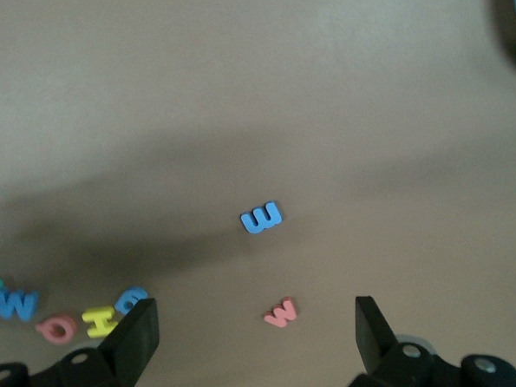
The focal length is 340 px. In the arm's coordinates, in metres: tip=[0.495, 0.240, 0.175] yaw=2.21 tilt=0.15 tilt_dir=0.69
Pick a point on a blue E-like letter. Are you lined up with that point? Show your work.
Blue E-like letter: pixel (261, 219)
Where the gripper would land: (265, 192)
Offset right in the picture ≈ -0.004 m
Offset up in the picture ≈ -0.024 m
Picture right, in the arm's axes = (cos(yaw), sin(yaw)) = (cos(2.21), sin(2.21)) = (-0.597, 0.803)
Picture up, in the arm's axes = (-sin(yaw), cos(yaw)) = (-0.803, -0.597)
Move = offset right × picture right + offset up × picture up = -0.004 × (-0.597, 0.803) + (-0.024) × (-0.803, -0.597) = (0.022, 0.011) m
Goal = tip + move = (0.495, 0.240) + (0.022, 0.011) = (0.517, 0.251) m
Length of the move = √(0.022² + 0.011²) = 0.025 m
Lined up (within 0.02 m)? 0.025 ≥ 0.02, so no
